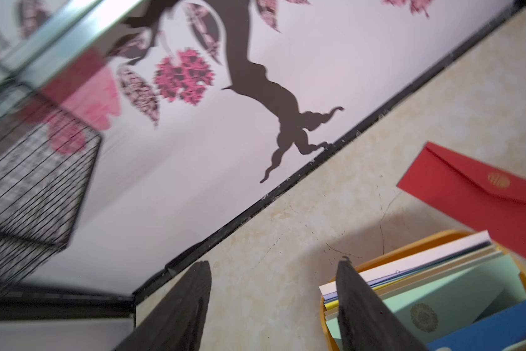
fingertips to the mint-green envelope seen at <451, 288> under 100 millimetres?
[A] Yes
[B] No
B
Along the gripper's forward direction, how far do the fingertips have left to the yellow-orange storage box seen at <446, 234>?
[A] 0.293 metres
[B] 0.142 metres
B
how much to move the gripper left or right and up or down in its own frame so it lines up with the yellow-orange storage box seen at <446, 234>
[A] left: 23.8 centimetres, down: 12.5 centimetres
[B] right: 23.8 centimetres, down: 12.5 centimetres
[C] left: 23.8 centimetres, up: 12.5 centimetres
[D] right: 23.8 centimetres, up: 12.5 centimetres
B
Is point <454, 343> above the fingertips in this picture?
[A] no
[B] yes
A
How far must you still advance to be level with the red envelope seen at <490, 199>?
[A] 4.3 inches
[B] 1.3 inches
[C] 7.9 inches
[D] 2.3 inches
C
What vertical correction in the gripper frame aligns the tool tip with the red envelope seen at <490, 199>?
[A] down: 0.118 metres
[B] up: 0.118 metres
A
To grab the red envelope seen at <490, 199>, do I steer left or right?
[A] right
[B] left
A
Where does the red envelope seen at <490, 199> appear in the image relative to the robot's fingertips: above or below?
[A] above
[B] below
A
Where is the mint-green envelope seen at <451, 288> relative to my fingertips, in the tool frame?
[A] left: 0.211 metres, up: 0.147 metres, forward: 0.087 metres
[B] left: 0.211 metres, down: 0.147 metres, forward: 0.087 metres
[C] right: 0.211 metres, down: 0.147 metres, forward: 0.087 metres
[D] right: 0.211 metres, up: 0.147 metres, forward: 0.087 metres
C
